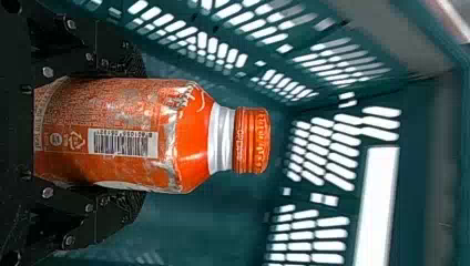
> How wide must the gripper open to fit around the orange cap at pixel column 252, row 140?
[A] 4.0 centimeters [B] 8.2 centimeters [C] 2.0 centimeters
C
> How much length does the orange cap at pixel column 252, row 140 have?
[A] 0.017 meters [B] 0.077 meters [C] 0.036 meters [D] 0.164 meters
C
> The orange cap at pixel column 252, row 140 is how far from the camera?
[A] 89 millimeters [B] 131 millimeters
B
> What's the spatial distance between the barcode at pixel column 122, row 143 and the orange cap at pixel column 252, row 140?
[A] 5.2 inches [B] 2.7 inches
B
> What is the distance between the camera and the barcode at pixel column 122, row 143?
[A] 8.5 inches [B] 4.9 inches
B
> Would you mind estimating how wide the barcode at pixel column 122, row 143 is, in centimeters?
1.3 centimeters
